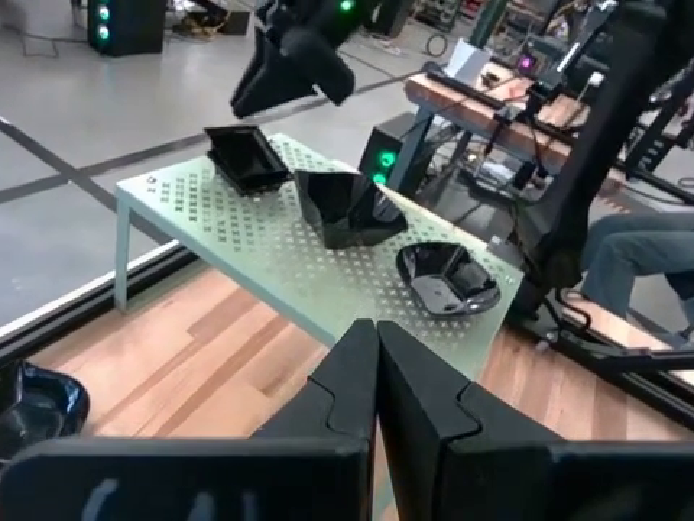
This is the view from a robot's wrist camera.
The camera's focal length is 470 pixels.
The estimated depth of the surface at x=78, y=306 from the camera is 0.44 m.
Of the surface at x=39, y=269 and the surface at x=204, y=74, nearest the camera position is the surface at x=39, y=269.
The surface at x=101, y=168 is at a depth of 2.19 m.
In this image, the depth of the surface at x=44, y=284 is roughly 1.55 m.
The camera depth at the surface at x=129, y=159 is 2.32 m.
The distance from the camera to the surface at x=420, y=138 comes out to 1.92 m.
The surface at x=420, y=138 lies at a distance from the surface at x=78, y=306 of about 1.67 m.
